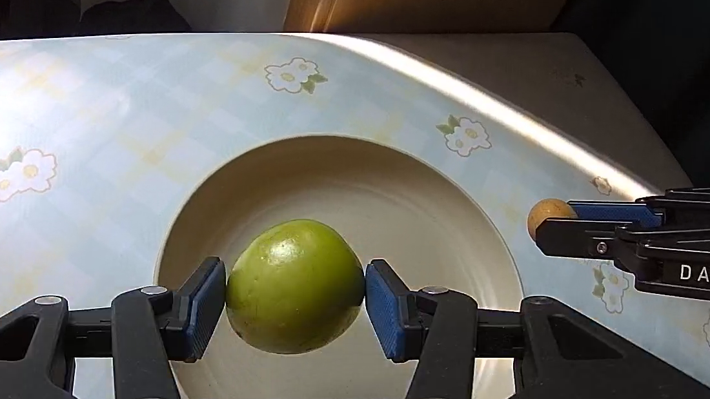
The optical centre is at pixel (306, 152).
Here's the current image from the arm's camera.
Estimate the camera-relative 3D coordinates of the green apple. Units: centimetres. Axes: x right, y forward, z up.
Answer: -0.1, 13.6, -3.9
